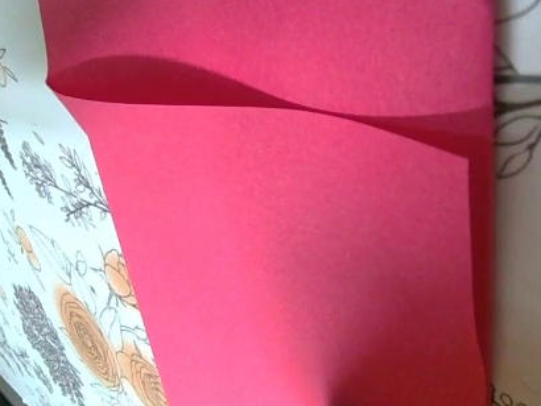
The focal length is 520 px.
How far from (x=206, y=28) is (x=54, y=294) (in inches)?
5.75

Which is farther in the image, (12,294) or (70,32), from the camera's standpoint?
(12,294)

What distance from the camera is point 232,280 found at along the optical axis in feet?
0.313

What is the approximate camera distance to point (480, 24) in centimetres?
4.8

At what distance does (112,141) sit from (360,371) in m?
0.069

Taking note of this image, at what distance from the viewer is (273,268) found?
85 mm

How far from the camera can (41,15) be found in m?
0.115

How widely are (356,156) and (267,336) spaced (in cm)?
4.4

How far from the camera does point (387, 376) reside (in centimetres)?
7.3

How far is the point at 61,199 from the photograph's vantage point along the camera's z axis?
0.497 feet

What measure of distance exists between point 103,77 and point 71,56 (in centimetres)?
1.1

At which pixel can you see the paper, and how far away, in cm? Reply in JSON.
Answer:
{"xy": [290, 212], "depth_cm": 7.7}

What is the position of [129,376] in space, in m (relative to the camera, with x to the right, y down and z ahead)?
(-0.044, 0.055, 0.166)

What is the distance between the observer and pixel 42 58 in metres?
0.126

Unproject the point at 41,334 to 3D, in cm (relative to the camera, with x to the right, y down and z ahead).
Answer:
(-9.8, 5.7, 23.2)

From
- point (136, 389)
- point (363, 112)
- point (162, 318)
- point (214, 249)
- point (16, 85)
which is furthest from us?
point (136, 389)

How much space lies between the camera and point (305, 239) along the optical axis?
0.251ft

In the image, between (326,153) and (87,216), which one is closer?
(326,153)
